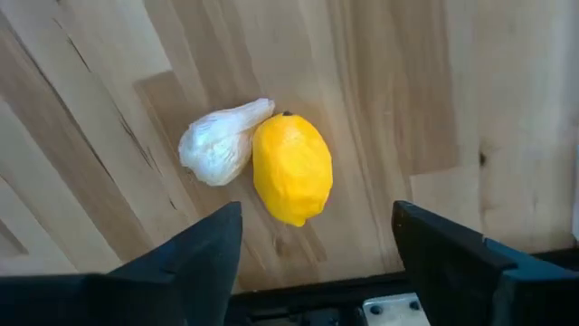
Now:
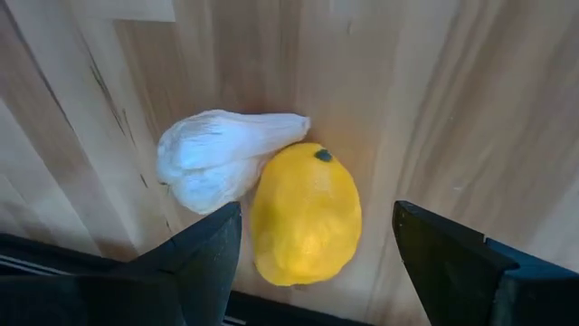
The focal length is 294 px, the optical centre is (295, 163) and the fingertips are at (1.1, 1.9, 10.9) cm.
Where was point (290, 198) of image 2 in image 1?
[274, 143]
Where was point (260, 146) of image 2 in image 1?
[245, 123]
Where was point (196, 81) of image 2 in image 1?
[193, 104]
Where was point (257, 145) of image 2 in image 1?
[243, 122]
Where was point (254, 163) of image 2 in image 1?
[245, 137]
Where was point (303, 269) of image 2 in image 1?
[298, 191]
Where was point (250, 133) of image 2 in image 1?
[236, 116]
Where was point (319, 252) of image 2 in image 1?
[305, 172]
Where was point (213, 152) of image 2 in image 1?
[216, 131]
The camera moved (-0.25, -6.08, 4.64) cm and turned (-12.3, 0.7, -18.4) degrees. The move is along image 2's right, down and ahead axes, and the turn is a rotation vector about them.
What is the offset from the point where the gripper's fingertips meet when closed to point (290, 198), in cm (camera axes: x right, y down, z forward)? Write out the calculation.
Match in image 1: (274, 143)
Lens distortion: small
Without the rotation = (274, 143) rotated by (12.3, -0.7, 18.4) degrees = (288, 72)
Shift in y = 72 - 198 = -126 px
Pixels from centre = 72 - 163 = -91 px
Depth = (focal length · move down - pixels from centre · move ahead) / shift = (294 · (-6.08) - (-91) · 4.64) / (-126) = (-1787.52 - (-422.24)) / (-126) = -1365.28 / (-126) = 10.8 cm
Right of the camera = (x - centre x) · depth / focal length = (290 - 295) · 10.8 / 294 = -0.2 cm
Down from the camera = (y - centre y) · depth / focal length = (198 - 163) · 10.8 / 294 = 1.3 cm
From the fingertips = (right, down, depth) - fingertips = (-0.2, 1.3, 10.8) - (1.1, 1.9, 10.9) = (-1.3, -0.6, -0.1) cm
Between the fingers? yes
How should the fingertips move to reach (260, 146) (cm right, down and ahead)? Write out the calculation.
Match in image 1: (245, 123)
Lens distortion: small
Without the rotation = (245, 123) rotated by (12.3, -0.7, 18.4) degrees = (265, 41)
Shift in y = 41 - 146 = -105 px
Pixels from centre = 41 - 163 = -122 px
Depth = (focal length · move down - pixels from centre · move ahead) / shift = (294 · (-6.08) - (-122) · 4.64) / (-105) = (-1787.52 - (-566.08)) / (-105) = -1221.44 / (-105) = 11.6 cm
Right of the camera = (x - centre x) · depth / focal length = (260 - 295) · 11.6 / 294 = -1.4 cm
Down from the camera = (y - centre y) · depth / focal length = (146 - 163) · 11.6 / 294 = -0.7 cm
From the fingertips = (right, down, depth) - fingertips = (-1.4, -0.7, 11.6) - (1.1, 1.9, 10.9) = (-2.5, -2.6, 0.7) cm
Between the fingers? no
